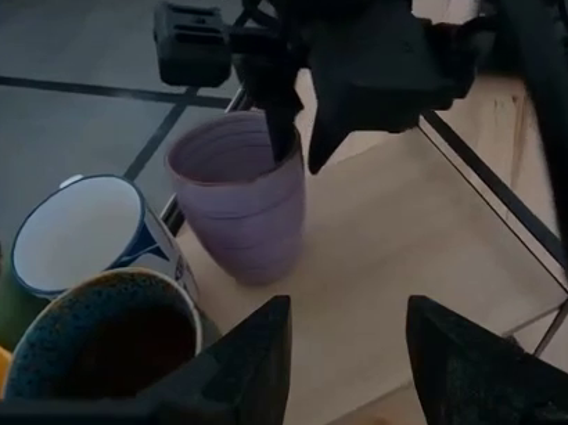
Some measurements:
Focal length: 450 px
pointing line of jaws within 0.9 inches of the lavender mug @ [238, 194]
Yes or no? no
